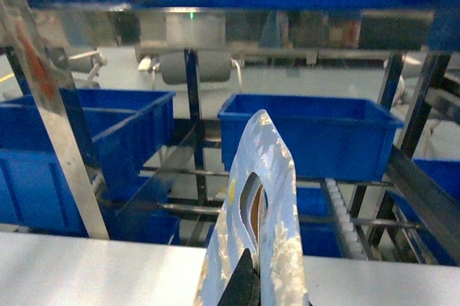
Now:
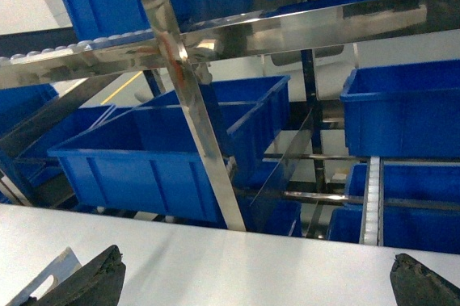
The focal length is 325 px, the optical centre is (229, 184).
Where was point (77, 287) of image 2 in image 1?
on the gripper
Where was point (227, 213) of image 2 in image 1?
[88, 220]
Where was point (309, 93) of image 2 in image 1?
[193, 112]
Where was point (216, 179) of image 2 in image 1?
[74, 180]
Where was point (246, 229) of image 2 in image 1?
[110, 238]
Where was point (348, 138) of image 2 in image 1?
[224, 154]
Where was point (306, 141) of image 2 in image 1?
[188, 157]
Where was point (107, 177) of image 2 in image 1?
out of view
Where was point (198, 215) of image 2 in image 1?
[59, 225]
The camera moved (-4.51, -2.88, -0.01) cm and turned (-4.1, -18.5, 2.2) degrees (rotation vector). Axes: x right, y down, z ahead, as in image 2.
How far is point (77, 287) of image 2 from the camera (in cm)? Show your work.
In image 1: it moves with the camera, so can't triangulate
Estimated depth ≈ 7.7 cm
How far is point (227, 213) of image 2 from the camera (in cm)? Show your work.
In image 1: (88, 220)
Lens distortion: small
Without the rotation = (88, 220) rotated by (4.1, 18.5, -2.2) degrees = (202, 198)
Disparity in x = 202 - 227 = -25 px
Pixels from centre = 202 - 229 = -27 px
Depth = (focal length · move right - pixels from centre · move ahead) / disparity = (325 · (-4.51) - (-27) · (-0.01)) / (-25) = (-1465.75 - 0.27) / (-25) = -1466.02 / (-25) = 58.6 cm
